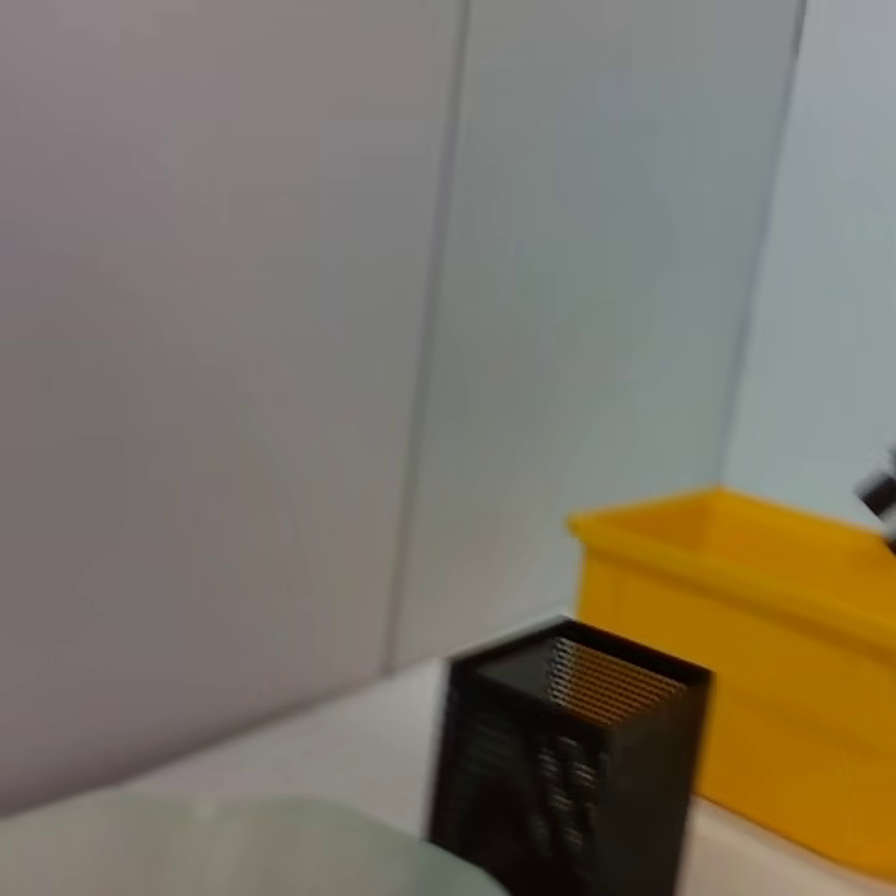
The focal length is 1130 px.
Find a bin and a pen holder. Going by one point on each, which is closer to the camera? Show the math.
Bin: at (840, 689), depth ≈ 48.6 cm
Pen holder: at (560, 758), depth ≈ 37.3 cm
Compare the depths: 37.3 < 48.6
Answer: pen holder
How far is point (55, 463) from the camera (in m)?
0.450
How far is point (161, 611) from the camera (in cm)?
50.8
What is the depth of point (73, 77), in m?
0.421
